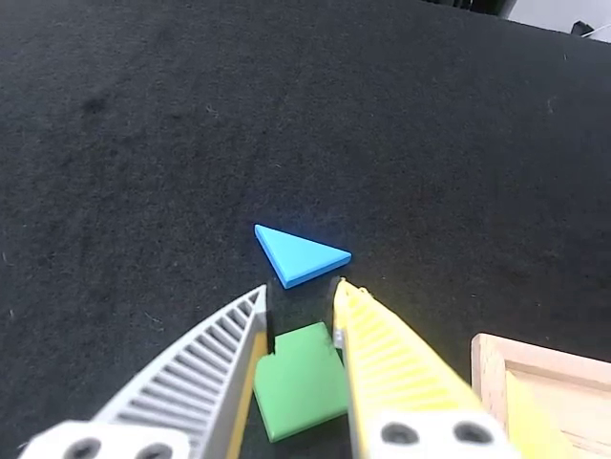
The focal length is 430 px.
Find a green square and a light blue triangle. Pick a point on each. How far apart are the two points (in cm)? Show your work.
Green square: pixel (302, 383), depth ≈ 14.3 cm
Light blue triangle: pixel (302, 255), depth ≈ 17.2 cm
Difference in the image plane ≈ 4.0 cm
Depth difference = 17.2 − 14.3 = 2.9 cm
Straight-line distance = √(difference in the image plane² + depth difference²) = √(4.0² + 2.9²) = 4.9 cm
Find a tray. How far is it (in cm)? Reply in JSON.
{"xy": [492, 359], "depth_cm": 15.3}
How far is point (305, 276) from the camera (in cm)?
16.8
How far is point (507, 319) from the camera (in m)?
0.173
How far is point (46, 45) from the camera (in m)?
0.243
